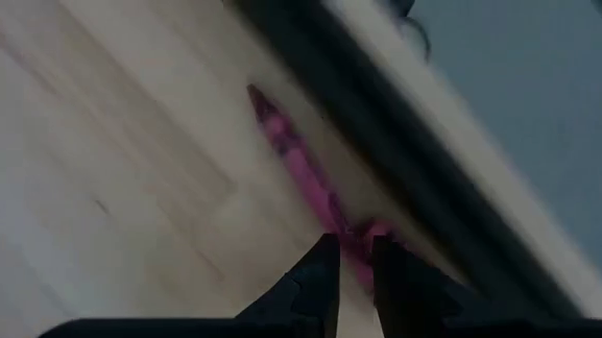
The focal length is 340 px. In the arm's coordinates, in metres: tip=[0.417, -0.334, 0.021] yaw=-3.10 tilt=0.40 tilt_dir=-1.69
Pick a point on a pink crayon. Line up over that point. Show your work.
Pink crayon: at (302, 171)
Where the gripper would land: (353, 242)
Error right in the picture ≈ -0.018 m
Error up in the picture ≈ 0.026 m
Picture right, in the arm's axes = (cos(yaw), sin(yaw)) = (cos(-3.10), sin(-3.10)) = (-0.999, -0.042)
Picture up, in the arm's axes = (-sin(yaw), cos(yaw)) = (0.042, -0.999)
Move = error right × picture right + error up × picture up = -0.018 × (-0.999, -0.042) + 0.026 × (0.042, -0.999) = (0.019, -0.025) m
New position = tip + move = (0.417, -0.334) + (0.019, -0.025) = (0.436, -0.359) m
Length of the move = √(0.019² + (-0.025)²) = 0.031 m
Lined up before moving (within 0.02 m)? 0.031 ≥ 0.02, so no
